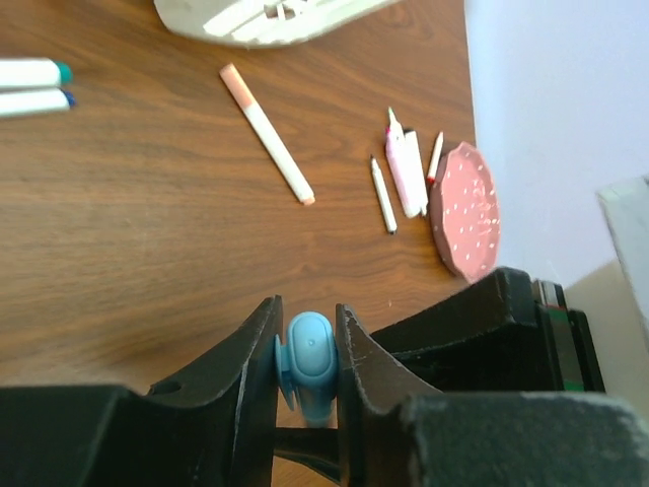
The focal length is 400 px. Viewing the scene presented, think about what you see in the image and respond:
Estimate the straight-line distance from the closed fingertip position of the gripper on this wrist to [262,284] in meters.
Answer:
0.163

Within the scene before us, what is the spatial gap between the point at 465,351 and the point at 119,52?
0.254m

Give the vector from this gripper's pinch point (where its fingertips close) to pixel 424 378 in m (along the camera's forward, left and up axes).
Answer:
(0.015, -0.047, -0.030)

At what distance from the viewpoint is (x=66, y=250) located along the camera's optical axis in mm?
211

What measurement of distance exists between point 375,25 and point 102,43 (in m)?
0.312

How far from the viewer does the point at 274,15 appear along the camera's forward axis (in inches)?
9.83

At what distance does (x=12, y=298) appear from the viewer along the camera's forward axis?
0.192 m

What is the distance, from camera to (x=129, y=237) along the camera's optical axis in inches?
9.25

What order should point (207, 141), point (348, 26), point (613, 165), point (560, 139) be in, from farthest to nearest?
point (560, 139) > point (613, 165) > point (348, 26) > point (207, 141)

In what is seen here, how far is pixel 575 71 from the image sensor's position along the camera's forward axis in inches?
23.27

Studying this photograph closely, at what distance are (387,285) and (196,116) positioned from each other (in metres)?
0.257

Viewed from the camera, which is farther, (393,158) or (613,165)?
(613,165)

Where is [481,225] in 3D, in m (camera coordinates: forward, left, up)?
(0.594, -0.226, 0.032)

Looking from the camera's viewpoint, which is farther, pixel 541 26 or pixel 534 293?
pixel 541 26

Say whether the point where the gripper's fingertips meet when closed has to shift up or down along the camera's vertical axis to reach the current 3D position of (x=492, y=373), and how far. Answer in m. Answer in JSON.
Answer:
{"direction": "down", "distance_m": 0.021}

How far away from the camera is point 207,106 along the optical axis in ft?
0.916

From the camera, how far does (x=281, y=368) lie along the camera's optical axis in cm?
11.5

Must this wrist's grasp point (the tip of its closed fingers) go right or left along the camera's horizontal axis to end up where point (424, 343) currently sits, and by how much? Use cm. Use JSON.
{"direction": "right", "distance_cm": 4.3}

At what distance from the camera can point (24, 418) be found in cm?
3.1

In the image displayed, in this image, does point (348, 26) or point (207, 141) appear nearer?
point (207, 141)

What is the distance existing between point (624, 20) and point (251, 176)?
23.33 inches

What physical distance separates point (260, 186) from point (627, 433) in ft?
0.972

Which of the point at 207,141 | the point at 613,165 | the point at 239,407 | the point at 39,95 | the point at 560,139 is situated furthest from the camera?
the point at 560,139

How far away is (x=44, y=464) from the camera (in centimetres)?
2.9

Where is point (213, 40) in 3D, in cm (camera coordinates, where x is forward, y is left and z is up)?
(26.4, 7.9, 13.9)

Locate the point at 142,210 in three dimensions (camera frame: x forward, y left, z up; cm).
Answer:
(24.2, 11.6, 2.2)

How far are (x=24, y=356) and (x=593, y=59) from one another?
73.7 cm
